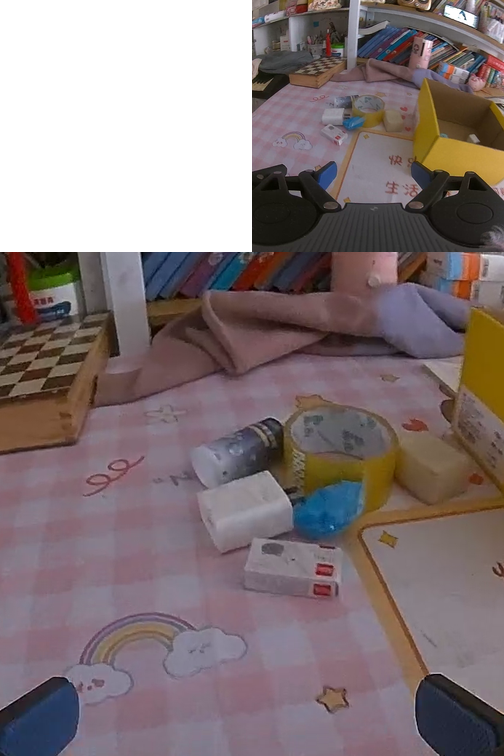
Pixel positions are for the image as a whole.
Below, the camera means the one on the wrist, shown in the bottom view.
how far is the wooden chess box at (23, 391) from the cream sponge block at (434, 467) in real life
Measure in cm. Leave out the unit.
36.2
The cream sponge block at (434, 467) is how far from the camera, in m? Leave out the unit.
0.372
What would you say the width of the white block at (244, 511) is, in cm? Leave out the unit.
5.7
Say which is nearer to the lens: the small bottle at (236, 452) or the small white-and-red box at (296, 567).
small white-and-red box
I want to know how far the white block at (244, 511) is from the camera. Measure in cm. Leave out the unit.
34.3
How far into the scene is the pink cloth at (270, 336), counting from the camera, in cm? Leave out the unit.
57.5
